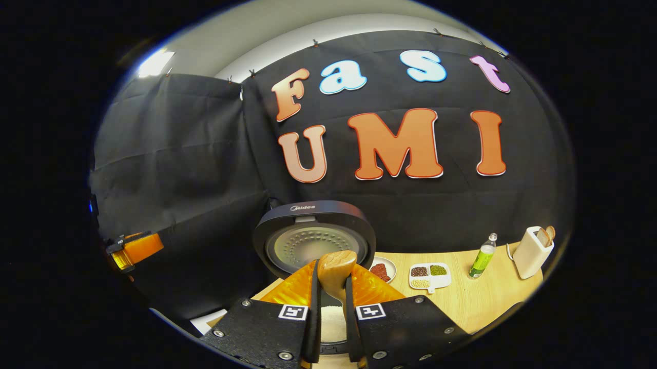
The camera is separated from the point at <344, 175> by 73.1 cm.
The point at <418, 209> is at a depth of 61.2 cm.
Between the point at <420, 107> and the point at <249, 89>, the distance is 110.8 cm.
